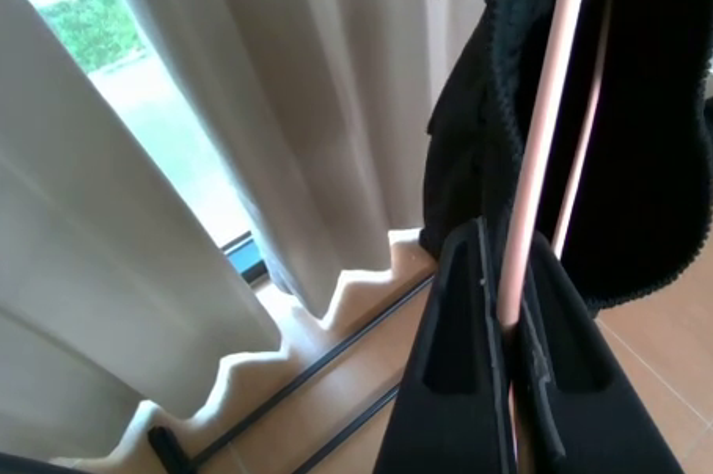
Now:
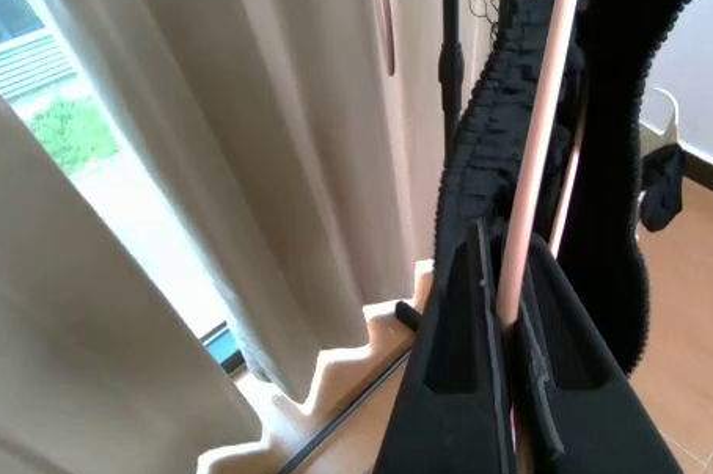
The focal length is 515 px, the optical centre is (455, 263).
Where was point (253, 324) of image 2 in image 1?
[276, 240]
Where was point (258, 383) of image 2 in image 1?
[279, 294]
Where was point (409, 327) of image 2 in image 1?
[431, 255]
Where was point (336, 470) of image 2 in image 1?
[350, 383]
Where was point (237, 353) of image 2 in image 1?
[261, 263]
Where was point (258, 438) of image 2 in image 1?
[277, 348]
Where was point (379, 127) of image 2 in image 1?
[417, 46]
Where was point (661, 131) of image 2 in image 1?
out of view
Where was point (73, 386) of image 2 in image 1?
[98, 283]
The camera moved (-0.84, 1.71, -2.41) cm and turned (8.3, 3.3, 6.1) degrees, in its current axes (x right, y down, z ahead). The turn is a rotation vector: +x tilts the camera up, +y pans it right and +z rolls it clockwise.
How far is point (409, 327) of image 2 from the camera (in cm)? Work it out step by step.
Match in image 1: (431, 255)
Lens distortion: small
Corrected for the turn = (431, 255) rotated by (-8.3, -3.3, -6.1) degrees = (404, 334)
Disparity in y = 334 - 327 = 7 px, too small to triangulate
Estimated depth: about 135.0 cm
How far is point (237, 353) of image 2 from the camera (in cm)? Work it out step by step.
Match in image 1: (261, 263)
Lens distortion: small
Corrected for the turn = (261, 263) rotated by (-8.3, -3.3, -6.1) degrees = (229, 362)
Disparity in y = 362 - 353 = 9 px, too small to triangulate
Estimated depth: about 123.1 cm
